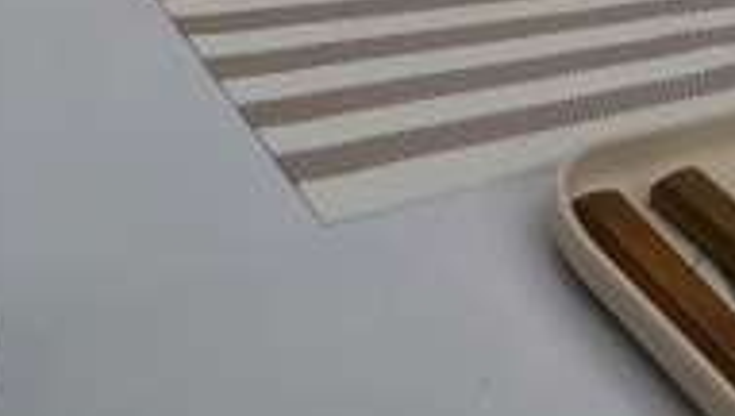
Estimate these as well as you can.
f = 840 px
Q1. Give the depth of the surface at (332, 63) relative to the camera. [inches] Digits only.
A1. 10.2

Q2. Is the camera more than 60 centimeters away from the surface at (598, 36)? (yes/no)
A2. No.

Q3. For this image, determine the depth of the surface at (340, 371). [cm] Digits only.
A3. 17.5

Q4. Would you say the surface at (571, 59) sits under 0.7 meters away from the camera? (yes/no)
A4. Yes.

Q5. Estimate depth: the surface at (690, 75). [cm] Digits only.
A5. 30.9

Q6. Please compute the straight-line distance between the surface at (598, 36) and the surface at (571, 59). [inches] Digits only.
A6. 1.0

